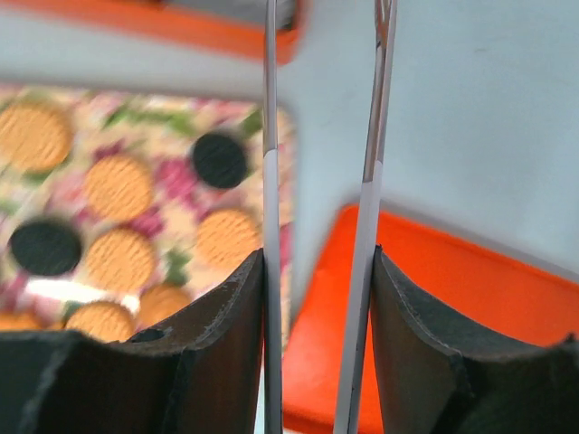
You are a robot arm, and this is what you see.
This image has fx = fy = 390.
Operator: What is the distance between the camera and the point at (156,272) (centimetres)? A rough figure will do. Number only.
Robot: 32
Operator: Camera-to-point at (249,121) range (centimetres)? A rough figure will do. Number only.
Robot: 31
Operator: Depth reading at the point at (140,286) (centimetres)? A rough figure will do. Number only.
Robot: 31
Operator: Camera-to-point at (404,51) range (centimetres)? A rough figure will do. Number only.
Robot: 32
Operator: Depth estimate for the point at (488,279), please. [centimetres] A rough figure will do. Number only.
Robot: 34
Operator: Depth estimate for the point at (260,210), please. [centimetres] A rough figure will do. Number only.
Robot: 32
Operator: I need the actual distance from the point at (260,210) to the point at (156,272), not the on-screen one. [centimetres] A rough figure will do. Number only.
Robot: 9
